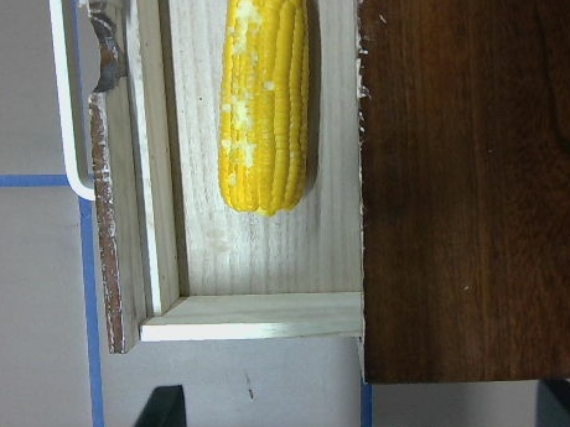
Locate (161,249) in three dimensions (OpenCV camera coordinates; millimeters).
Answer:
(-74, 21, 350)

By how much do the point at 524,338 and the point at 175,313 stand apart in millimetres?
196

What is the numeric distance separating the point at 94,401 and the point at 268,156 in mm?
336

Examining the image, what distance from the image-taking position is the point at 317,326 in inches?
12.80

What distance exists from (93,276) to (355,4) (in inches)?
14.01

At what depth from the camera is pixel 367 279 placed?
0.28m

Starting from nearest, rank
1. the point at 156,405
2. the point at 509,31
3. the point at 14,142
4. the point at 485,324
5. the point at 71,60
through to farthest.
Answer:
1. the point at 156,405
2. the point at 509,31
3. the point at 485,324
4. the point at 71,60
5. the point at 14,142

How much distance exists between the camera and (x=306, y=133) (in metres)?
0.33

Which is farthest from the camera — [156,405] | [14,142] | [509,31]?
[14,142]

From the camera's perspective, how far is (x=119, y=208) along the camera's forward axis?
1.024 feet

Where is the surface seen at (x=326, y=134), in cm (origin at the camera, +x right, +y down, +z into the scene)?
(2.6, -5.0, 35.8)

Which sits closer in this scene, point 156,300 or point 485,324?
point 485,324

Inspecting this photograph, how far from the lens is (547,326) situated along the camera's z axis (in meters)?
0.28

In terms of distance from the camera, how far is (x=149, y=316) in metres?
0.34

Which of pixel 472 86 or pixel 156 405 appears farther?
pixel 472 86

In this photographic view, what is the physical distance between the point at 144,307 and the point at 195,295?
47mm

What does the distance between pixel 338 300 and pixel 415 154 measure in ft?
0.41

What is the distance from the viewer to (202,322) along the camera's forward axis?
1.096ft

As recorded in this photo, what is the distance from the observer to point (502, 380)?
0.935ft

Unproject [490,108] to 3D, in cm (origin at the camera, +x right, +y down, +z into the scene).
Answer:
(9.6, -4.9, 26.4)

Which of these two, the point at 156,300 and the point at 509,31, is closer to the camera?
the point at 509,31

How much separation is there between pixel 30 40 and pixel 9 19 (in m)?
0.02

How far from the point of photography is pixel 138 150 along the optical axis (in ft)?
1.08
